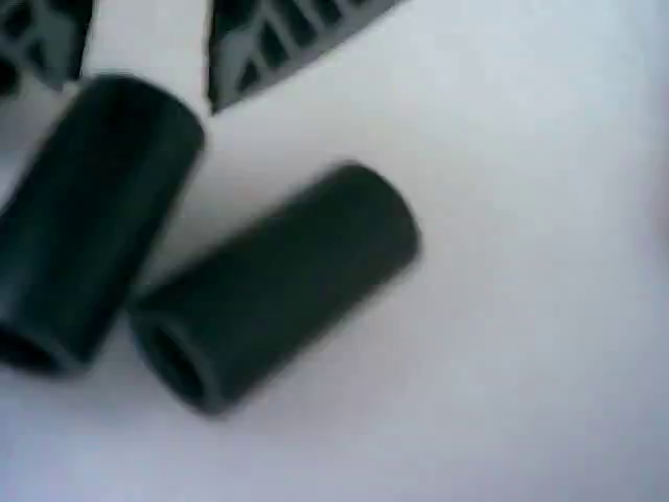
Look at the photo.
### Depth estimate for the point at (665,352), please.
[a] 51 centimeters [b] 29 centimeters [c] 91 centimeters [d] 16 centimeters
[d]

### Estimate the distance between the camera and the point at (664,354).
[a] 8 centimeters [b] 16 centimeters
[b]

